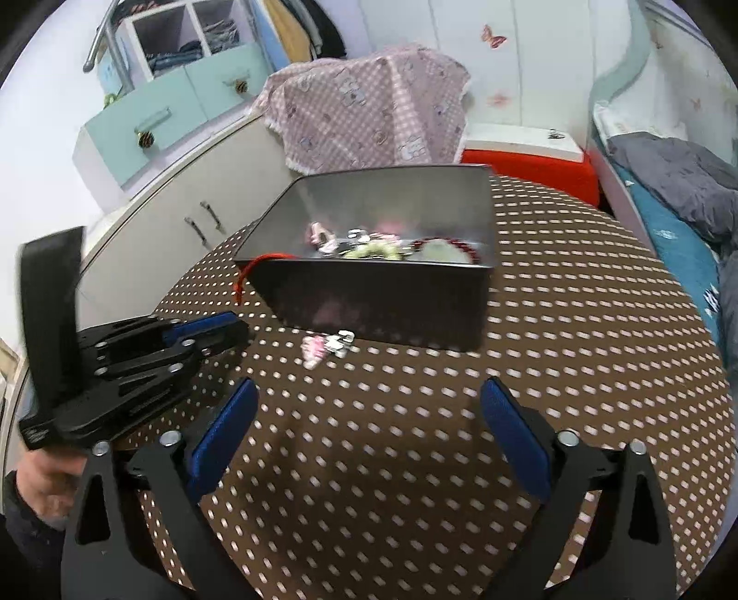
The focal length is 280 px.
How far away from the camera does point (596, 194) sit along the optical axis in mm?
897

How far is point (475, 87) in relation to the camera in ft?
3.439

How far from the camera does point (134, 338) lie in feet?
0.445

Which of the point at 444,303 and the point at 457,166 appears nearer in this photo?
the point at 444,303

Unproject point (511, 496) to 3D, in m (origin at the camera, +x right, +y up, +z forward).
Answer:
(0.068, -0.092, 0.098)

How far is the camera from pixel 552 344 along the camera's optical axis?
0.141 meters

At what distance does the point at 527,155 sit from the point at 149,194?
1351 mm

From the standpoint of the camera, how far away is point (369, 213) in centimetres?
21.4

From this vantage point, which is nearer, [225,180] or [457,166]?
[457,166]

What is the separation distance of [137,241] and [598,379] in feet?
2.705

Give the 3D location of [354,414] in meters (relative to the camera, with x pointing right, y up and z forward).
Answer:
(-0.007, -0.062, 0.147)

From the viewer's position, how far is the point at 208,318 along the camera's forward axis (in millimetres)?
181

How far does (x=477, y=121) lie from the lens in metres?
1.193

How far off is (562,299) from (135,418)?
24.9 cm

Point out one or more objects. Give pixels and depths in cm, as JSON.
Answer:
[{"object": "pink charm", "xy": [316, 348], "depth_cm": 17.5}, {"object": "dark metal box", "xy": [382, 296], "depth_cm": 13.6}]

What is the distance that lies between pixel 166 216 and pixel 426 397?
0.753 meters

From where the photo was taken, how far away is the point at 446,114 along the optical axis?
939mm

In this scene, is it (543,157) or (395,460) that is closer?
(395,460)
